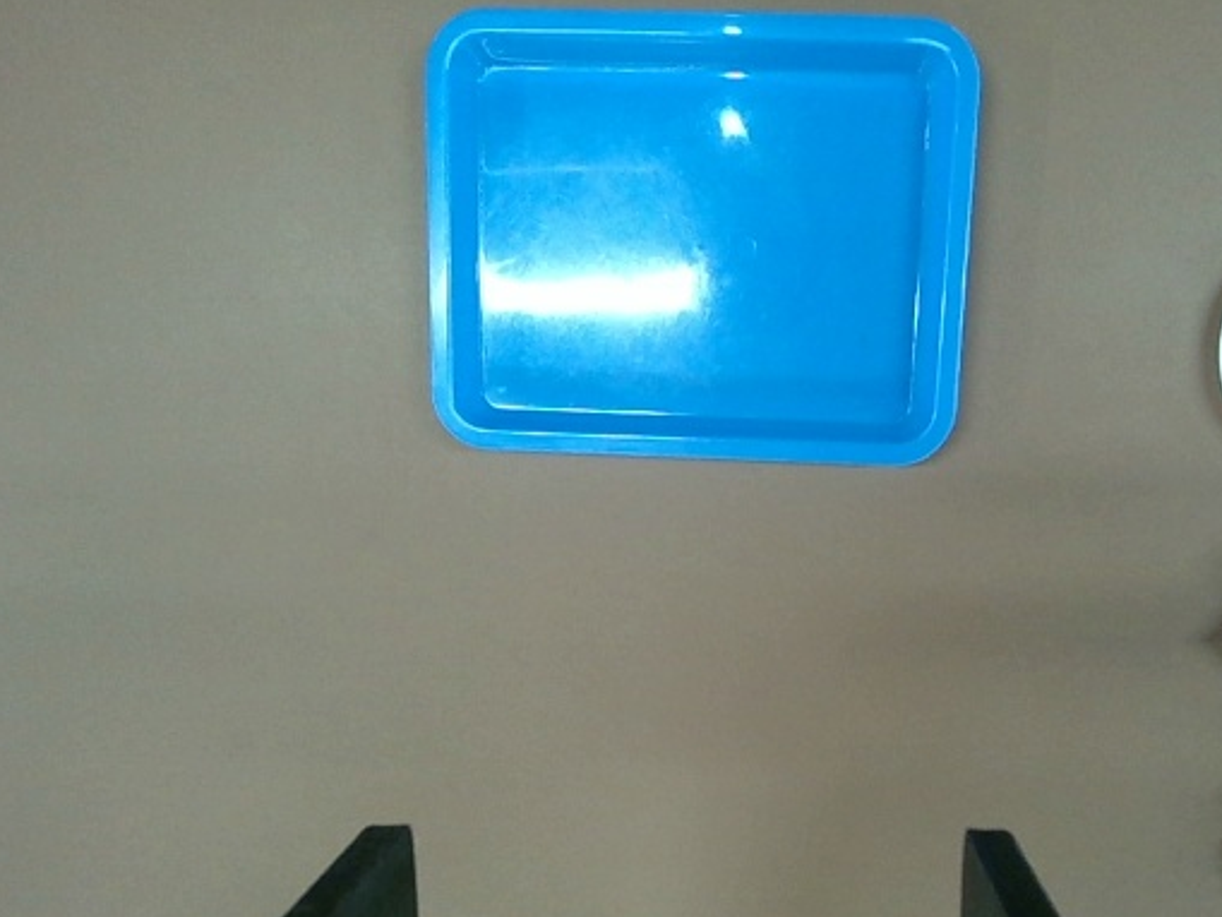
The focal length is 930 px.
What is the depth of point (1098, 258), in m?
0.59
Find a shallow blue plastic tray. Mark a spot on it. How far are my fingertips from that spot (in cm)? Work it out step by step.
Where the fingertips would meet: pixel (688, 880), depth ~ 16.4 cm
Shallow blue plastic tray: pixel (699, 217), depth ~ 59.4 cm
Ahead = object depth - fingertip depth = 59.4 - 16.4 = 43.0 cm
Right of the fingertips ~ -2.0 cm
Down from the fingertips ~ -26.1 cm
Distance = sqrt(ahead**2 + right**2 + down**2) = sqrt(43.0**2 + (-2.0)**2 + (-26.1)**2) = 50.3 cm
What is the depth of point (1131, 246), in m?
0.59
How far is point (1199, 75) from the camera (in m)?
0.57
